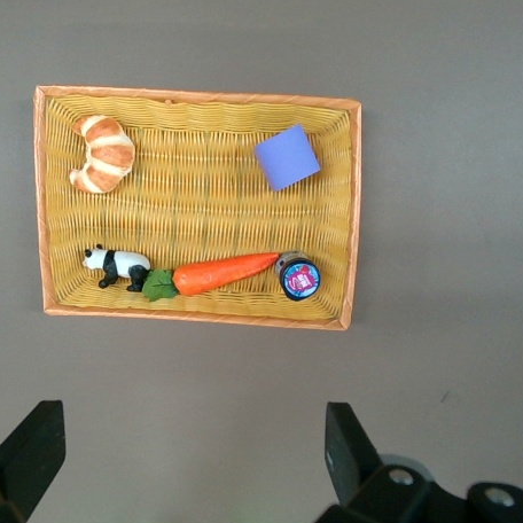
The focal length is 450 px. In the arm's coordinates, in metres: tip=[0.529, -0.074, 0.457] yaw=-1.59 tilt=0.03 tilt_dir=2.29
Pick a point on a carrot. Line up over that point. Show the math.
Carrot: pixel (192, 279)
Where the gripper would land: (222, 272)
Offset right in the picture ≈ -0.041 m
Offset up in the picture ≈ -0.008 m
Picture right, in the arm's axes = (cos(yaw), sin(yaw)) = (cos(-1.59), sin(-1.59)) = (-0.019, -1.000)
Picture up, in the arm's axes = (-sin(yaw), cos(yaw)) = (1.000, -0.019)
Move = offset right * picture right + offset up * picture up = -0.041 * (-0.019, -1.000) + (-0.008) * (1.000, -0.019) = (-0.007, 0.041) m
Goal = tip + move = (0.529, -0.074) + (-0.007, 0.041) = (0.522, -0.033) m
Length of the move = sqrt((-0.007)^2 + 0.041^2) = 0.042 m
Lined up before the move (within 0.02 m)? 0.042 >= 0.02, so no
